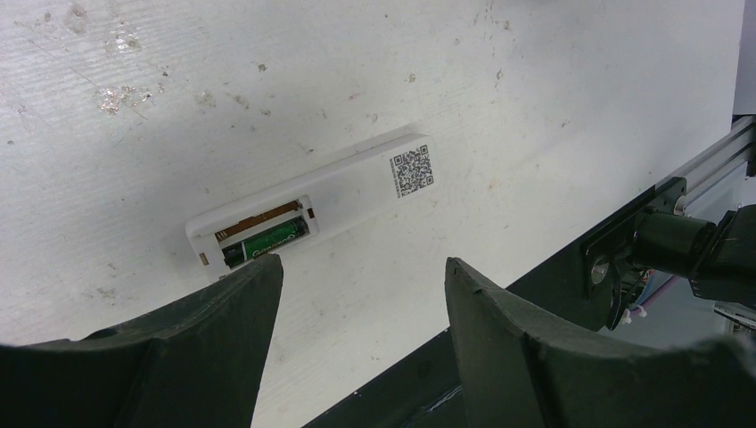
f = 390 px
What direction, left or right, puts the gripper in line with the blackish-green battery?

left

Looking at this photo, what's the depth of the blackish-green battery? Report lengths in centimeters. Leave out the unit.

19.8

